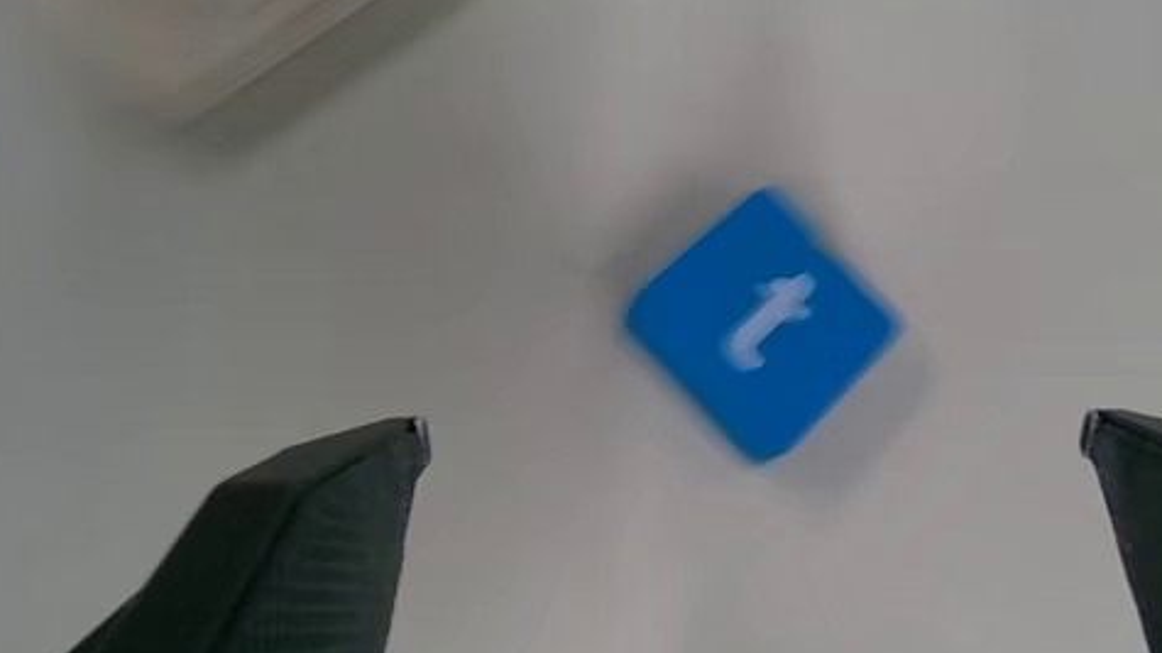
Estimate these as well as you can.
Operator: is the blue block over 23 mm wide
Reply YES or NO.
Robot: YES
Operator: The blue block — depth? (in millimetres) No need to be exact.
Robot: Roughly 165 mm
